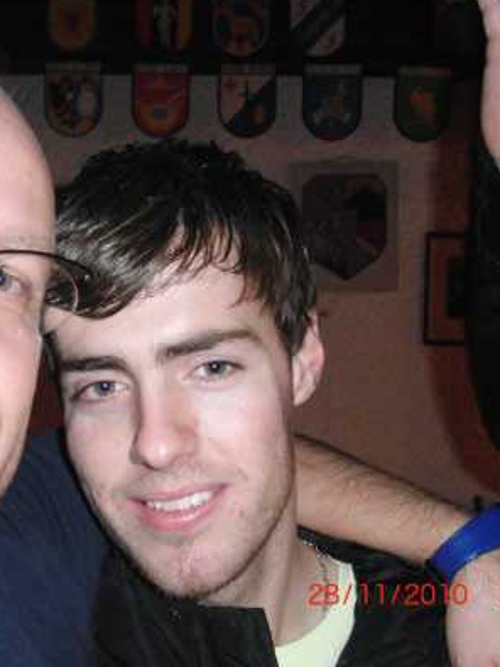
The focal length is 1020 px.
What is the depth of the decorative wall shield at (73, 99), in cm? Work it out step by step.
Opposite edges: (73, 62), (73, 136)
True span ~ 24.0 cm
Span in the image = 136 - 62 = 74 px
Depth = focal length * true span / span in the image = 1020 * 24.0 / 74 = 330.8 cm
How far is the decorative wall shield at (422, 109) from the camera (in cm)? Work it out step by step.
Opposite edges: (422, 66), (422, 143)
True span ~ 24.6 cm
Span in the image = 143 - 66 = 77 px
Depth = focal length * true span / span in the image = 1020 * 24.6 / 77 = 325.9 cm
